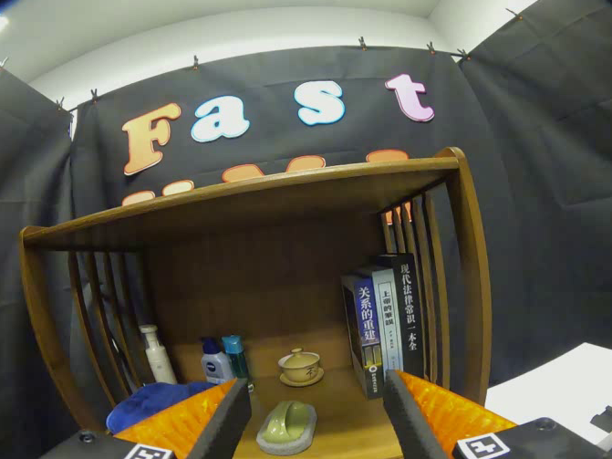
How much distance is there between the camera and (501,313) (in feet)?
3.17

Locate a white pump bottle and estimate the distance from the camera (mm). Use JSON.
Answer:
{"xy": [158, 354], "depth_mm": 515}

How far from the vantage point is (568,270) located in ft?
2.65

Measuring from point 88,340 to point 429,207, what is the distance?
1.886 feet

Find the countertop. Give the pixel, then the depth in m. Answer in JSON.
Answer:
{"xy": [348, 441], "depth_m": 0.316}

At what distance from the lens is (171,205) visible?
0.965 feet

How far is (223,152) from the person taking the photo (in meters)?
1.08

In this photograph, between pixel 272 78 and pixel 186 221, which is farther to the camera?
pixel 272 78

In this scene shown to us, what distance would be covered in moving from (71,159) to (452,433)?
1564 millimetres

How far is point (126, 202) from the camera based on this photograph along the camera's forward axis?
1.04 metres

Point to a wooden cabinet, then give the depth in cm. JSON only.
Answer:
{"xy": [267, 285], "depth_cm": 64.2}

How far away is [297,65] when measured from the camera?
47.16 inches

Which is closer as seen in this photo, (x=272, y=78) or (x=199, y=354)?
(x=199, y=354)

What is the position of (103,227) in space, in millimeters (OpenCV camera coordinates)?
(-258, -10, 319)

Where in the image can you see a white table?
[577, 395]

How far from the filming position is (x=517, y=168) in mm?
1027

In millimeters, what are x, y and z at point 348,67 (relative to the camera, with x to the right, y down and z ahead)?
(192, -879, 1203)

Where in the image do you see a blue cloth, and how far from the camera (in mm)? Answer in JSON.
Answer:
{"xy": [148, 401], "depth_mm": 375}

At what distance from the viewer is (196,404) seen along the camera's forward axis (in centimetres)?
10.0

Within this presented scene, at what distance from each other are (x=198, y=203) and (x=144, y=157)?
3.271ft

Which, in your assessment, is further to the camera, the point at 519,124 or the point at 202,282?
the point at 519,124

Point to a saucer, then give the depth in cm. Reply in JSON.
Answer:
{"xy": [309, 382], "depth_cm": 52.9}

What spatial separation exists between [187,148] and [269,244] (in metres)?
0.71
